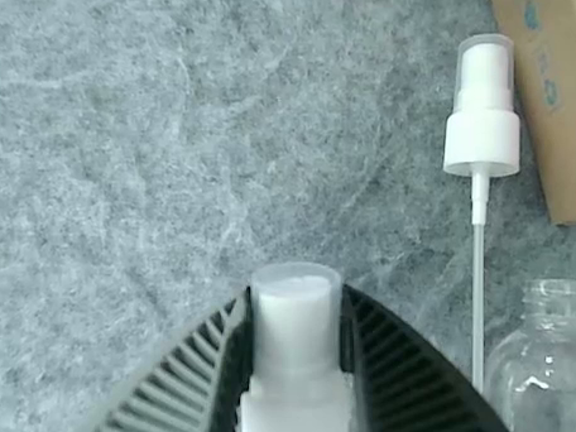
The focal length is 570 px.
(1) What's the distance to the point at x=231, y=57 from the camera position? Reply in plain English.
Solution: The image puts the point at x=231, y=57 at a depth of 7.5 inches.
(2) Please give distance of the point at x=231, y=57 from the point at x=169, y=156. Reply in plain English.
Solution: The estimated distance from the point at x=169, y=156 to the point at x=231, y=57 is 1.5 inches.
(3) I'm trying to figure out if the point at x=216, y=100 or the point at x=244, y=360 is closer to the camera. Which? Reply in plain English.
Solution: Comparing the point at x=216, y=100 and the point at x=244, y=360, the smaller distance from the camera belongs to the point at x=244, y=360.
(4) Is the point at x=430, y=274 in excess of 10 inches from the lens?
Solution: No
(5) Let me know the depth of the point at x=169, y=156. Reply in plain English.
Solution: The point at x=169, y=156 appears at a camera distance of 7.5 inches.
